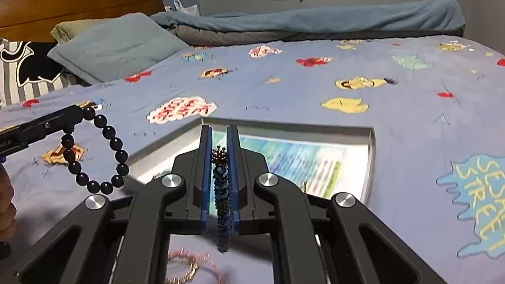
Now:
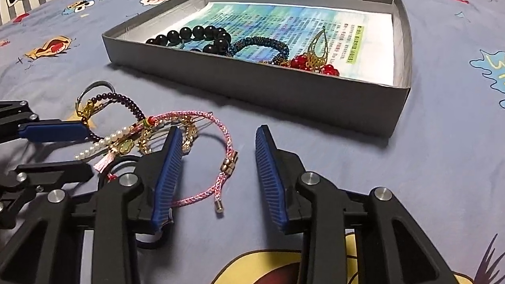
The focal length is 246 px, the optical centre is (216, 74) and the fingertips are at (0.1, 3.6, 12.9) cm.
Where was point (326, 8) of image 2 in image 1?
[311, 143]
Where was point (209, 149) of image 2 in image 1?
[206, 280]
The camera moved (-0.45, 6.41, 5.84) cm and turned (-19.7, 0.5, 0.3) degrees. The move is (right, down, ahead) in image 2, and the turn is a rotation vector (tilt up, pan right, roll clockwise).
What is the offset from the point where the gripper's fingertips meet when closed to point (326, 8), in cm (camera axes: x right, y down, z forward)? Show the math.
Match in image 1: (311, 143)
Lens distortion: too large to triangulate
Depth ≈ 26.9 cm
Right of the camera ≈ 13.3 cm
Down from the camera ≈ -8.0 cm
Offset = (right, down, depth) − fingertips = (13.3, -8.0, 26.9) − (0.1, 3.6, 12.9) = (13.2, -11.6, 14.0) cm
Between the fingers? no
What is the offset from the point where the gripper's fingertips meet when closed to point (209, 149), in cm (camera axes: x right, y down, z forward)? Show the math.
Match in image 1: (206, 280)
Lens distortion: too large to triangulate
Depth ≈ 13.8 cm
Right of the camera ≈ -0.4 cm
Down from the camera ≈ 4.4 cm
Offset = (right, down, depth) − fingertips = (-0.4, 4.4, 13.8) − (0.1, 3.6, 12.9) = (-0.5, 0.8, 0.9) cm
Between the fingers? maybe
